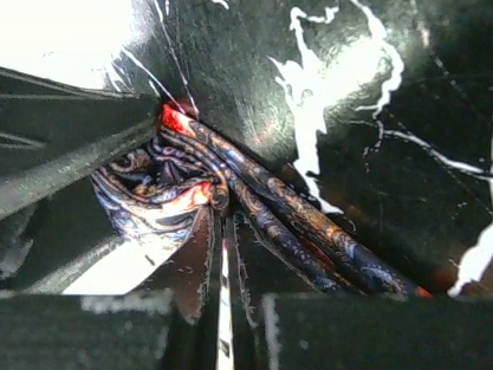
fingertips → the fabric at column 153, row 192:
24 mm.
